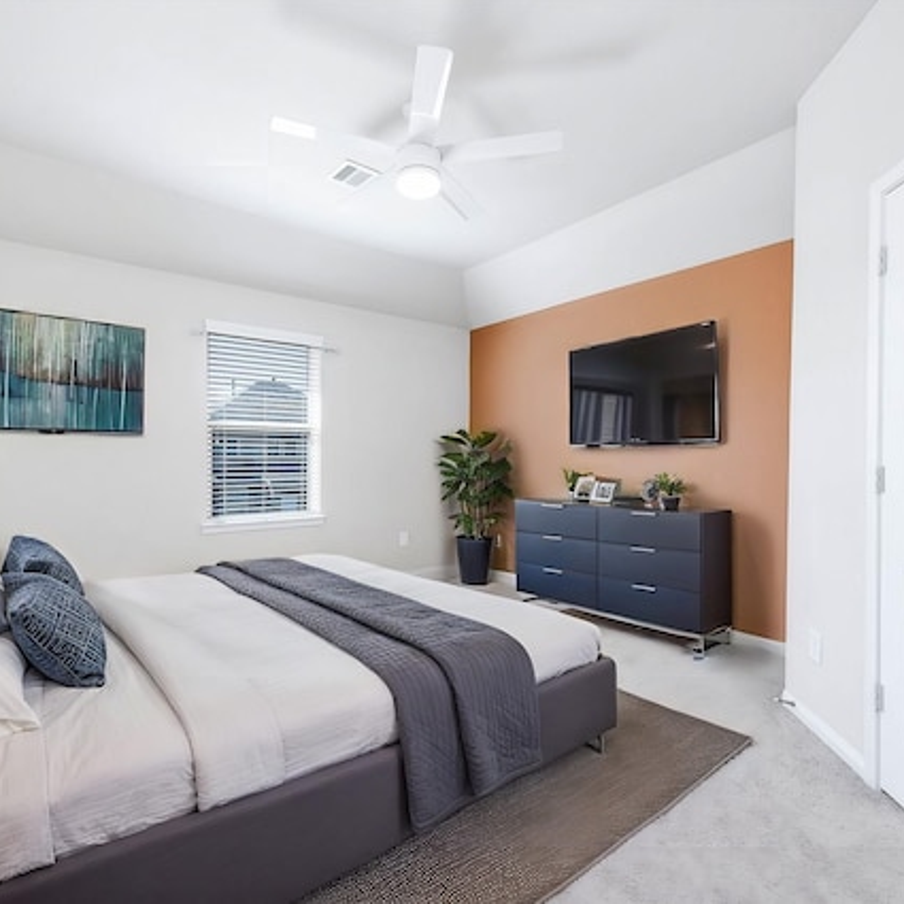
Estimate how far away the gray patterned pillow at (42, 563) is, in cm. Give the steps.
Edge pixels: (1, 570), (80, 579)
Actual span ≈ 33.8 cm
Span in the image = √((80 − 1)² + (579 − 570)²) = 80 px
Focal length ≈ 580 px
Depth = focal length × actual span ÷ span in the image = 580 × 33.8 ÷ 80 = 245.1 cm
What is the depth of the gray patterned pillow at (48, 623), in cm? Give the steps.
Edge pixels: (54, 577), (54, 683)
Actual span ≈ 30.1 cm
Span in the image = 683 − 577 = 106 px
Depth = focal length × actual span ÷ span in the image = 580 × 30.1 ÷ 106 = 164.7 cm
